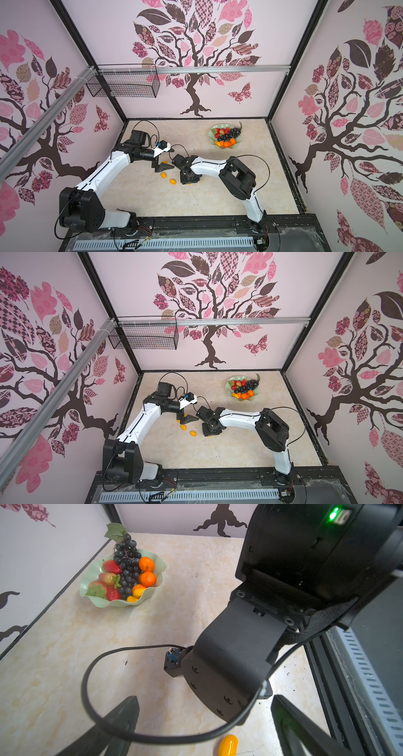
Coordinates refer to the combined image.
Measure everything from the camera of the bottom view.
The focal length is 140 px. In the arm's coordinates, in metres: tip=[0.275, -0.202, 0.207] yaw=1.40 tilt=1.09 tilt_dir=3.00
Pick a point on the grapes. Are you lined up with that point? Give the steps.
Grapes: pixel (127, 567)
Where the gripper would land if lowered straight down: (208, 721)
Error right in the picture ≈ -0.228 m
Error up in the picture ≈ 0.359 m
Picture right, in the arm's axes = (cos(yaw), sin(yaw)) = (cos(1.40), sin(1.40)) = (0.170, 0.985)
Picture up, in the arm's axes = (-sin(yaw), cos(yaw)) = (-0.985, 0.170)
Move = error right × picture right + error up × picture up = -0.228 × (0.170, 0.985) + 0.359 × (-0.985, 0.170) = (-0.392, -0.164) m
Target = tip + move = (0.275, -0.202) + (-0.392, -0.164) = (-0.117, -0.366) m
Length of the move = √((-0.392)² + (-0.164)²) = 0.425 m
Lined up (within 0.02 m)? 0.425 ≥ 0.02, so no
